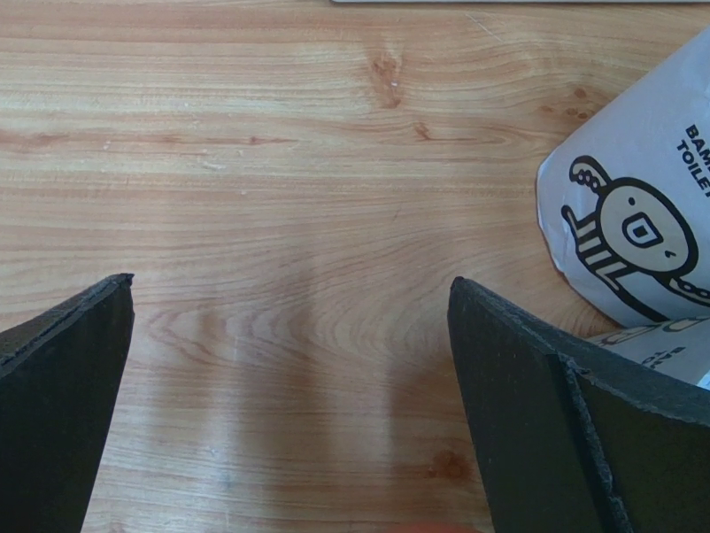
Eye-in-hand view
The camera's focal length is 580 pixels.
Measured along the approach axis, the fingertips are short of the white wrapped roll at (703,202) by 2.8 centimeters.
Centering the tool tip on the white wrapped roll at (703,202) calls for a sideways translation of 11.7 centimeters to the right.
